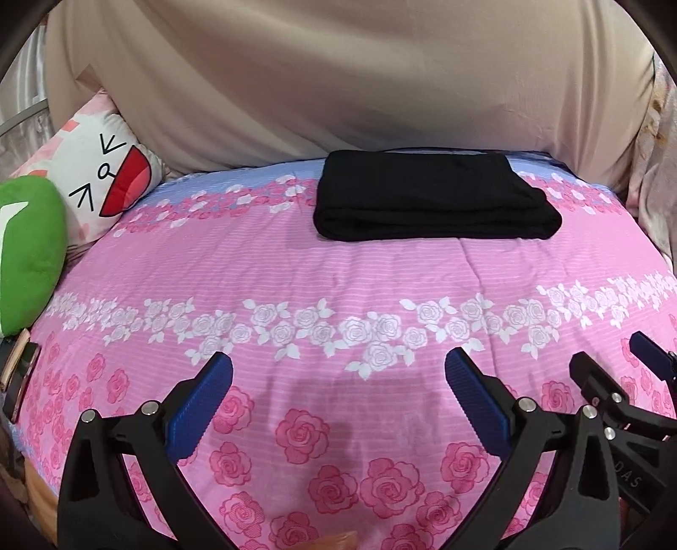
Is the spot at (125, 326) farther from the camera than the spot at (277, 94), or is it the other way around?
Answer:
spot at (277, 94)
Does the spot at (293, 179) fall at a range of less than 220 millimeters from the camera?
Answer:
nope
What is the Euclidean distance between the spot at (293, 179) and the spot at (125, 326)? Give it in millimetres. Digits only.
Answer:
378
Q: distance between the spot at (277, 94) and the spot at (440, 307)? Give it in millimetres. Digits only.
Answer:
436
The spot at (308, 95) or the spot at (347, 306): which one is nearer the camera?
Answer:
spot at (347, 306)
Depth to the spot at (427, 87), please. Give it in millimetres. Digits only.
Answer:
330
